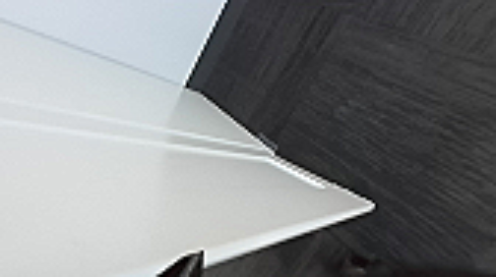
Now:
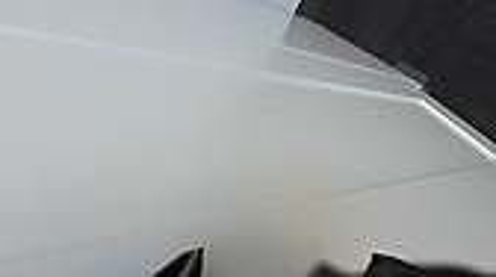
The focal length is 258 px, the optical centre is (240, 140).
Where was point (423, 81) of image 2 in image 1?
[275, 149]
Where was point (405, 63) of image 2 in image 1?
[263, 134]
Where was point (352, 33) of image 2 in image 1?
[229, 107]
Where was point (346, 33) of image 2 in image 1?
[225, 106]
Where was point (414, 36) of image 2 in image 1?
[268, 115]
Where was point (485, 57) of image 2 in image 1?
[307, 134]
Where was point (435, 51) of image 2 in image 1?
[280, 127]
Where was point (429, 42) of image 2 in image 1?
[277, 120]
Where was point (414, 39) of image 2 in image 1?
[268, 117]
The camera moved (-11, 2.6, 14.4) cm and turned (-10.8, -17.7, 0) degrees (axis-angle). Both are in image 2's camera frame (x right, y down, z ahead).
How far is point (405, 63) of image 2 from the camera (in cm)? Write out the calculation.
In image 1: (263, 134)
Lens distortion: small
Corrected for the turn = (263, 134) rotated by (10.8, 17.7, 0) degrees = (350, 82)
Shift in x = 350 − 405 = -55 px
Pixels from centre = 350 − 240 = 110 px
Depth = (focal length × move right − pixels from centre × move ahead) ÷ shift = (258 × (-11) − 110 × 14.4) ÷ (-55) = (-2838 − 1584) ÷ (-55) = -4422 ÷ (-55) = 80.4 cm
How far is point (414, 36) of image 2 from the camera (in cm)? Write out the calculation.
In image 1: (268, 115)
Lens distortion: small
Corrected for the turn = (268, 115) rotated by (10.8, 17.7, 0) degrees = (357, 59)
Shift in x = 357 − 414 = -57 px
Pixels from centre = 357 − 240 = 117 px
Depth = (focal length × move right − pixels from centre × move ahead) ÷ shift = (258 × (-11) − 117 × 14.4) ÷ (-57) = (-2838 − 1684.8) ÷ (-57) = -4522.8 ÷ (-57) = 79.3 cm
